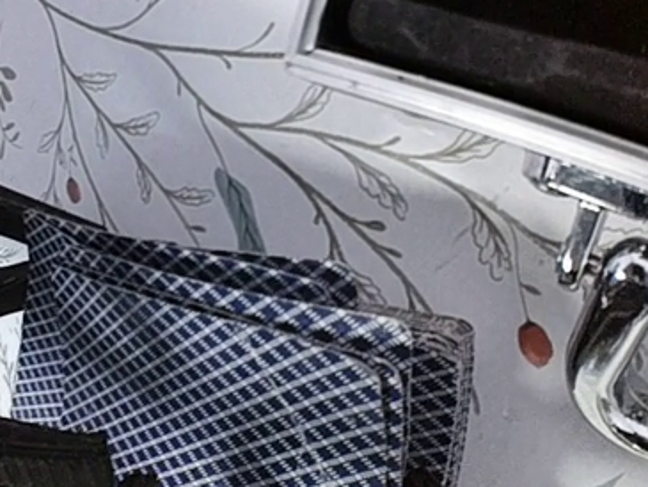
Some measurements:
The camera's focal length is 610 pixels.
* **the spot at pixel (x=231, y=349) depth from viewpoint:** 10.0 centimetres
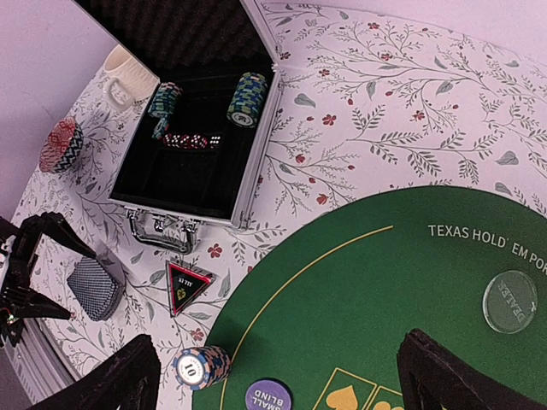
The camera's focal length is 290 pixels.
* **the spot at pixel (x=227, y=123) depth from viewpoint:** 35.1 centimetres
